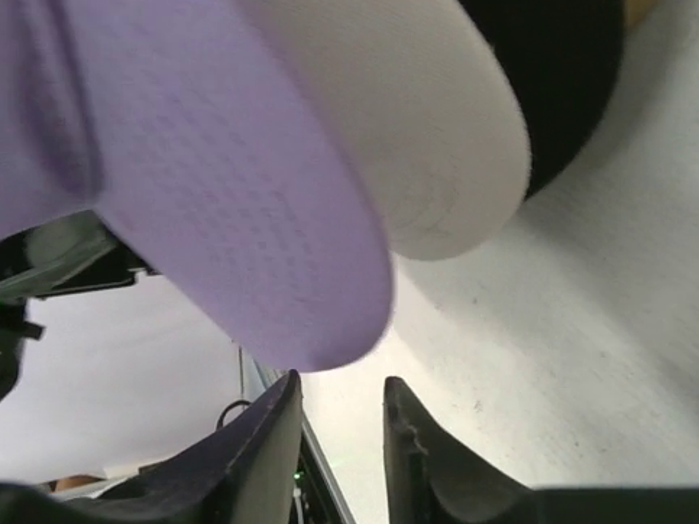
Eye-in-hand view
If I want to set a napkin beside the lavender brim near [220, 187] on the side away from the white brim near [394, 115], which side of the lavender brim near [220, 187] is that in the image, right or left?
Left.
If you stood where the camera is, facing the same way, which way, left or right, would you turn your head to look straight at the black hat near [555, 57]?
Right.
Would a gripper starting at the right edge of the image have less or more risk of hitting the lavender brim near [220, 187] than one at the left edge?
Less.
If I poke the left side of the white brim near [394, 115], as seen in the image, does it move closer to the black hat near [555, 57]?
Yes.
